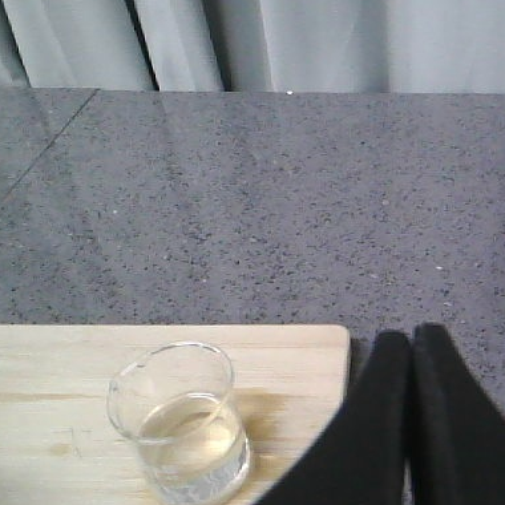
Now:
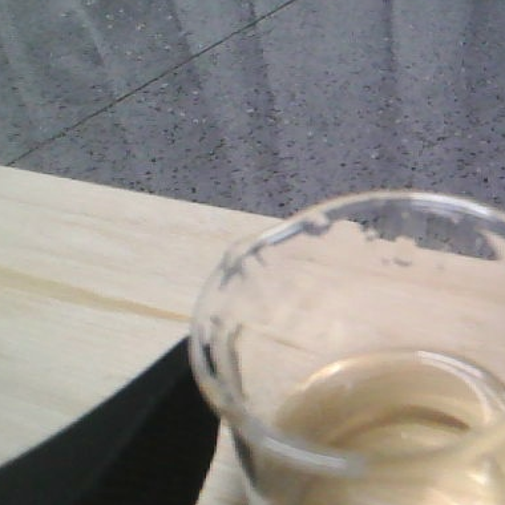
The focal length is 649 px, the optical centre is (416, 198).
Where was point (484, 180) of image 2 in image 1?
[236, 262]
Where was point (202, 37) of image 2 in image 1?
[13, 166]
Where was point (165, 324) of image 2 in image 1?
[69, 401]
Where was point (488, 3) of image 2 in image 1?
[234, 97]
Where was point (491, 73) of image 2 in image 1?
[239, 171]
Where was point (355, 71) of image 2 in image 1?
[142, 183]
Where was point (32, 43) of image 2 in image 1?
out of view
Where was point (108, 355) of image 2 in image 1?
[45, 423]
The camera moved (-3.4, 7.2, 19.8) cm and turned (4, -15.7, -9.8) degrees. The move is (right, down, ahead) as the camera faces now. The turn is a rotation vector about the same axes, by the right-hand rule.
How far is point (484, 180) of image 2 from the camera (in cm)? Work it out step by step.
Match in image 1: (236, 262)
Lens distortion: small
With the camera's turn undone = (236, 262) rotated by (-4, 15.7, 9.8) degrees = (405, 289)
Parallax in y = 289 - 180 = 109 px
Pixels from centre = 289 - 198 = 91 px
Depth = (focal length * move down - pixels from centre * move ahead) / parallax = (649 * 7.2 - 91 * 19.8) / 109 = (4672.8 - 1801.8) / 109 = 2871 / 109 = 26.3 cm
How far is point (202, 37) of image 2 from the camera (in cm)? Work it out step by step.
Match in image 1: (13, 166)
Lens distortion: small
With the camera's turn undone = (13, 166) rotated by (-4, 15.7, 9.8) degrees = (234, 166)
Parallax in y = 166 - 37 = 129 px
Pixels from centre = 166 - 198 = -32 px
Depth = (focal length * move down - pixels from centre * move ahead) / parallax = (649 * 7.2 - (-32) * 19.8) / 129 = (4672.8 - (-633.6)) / 129 = 5306.4 / 129 = 41.1 cm
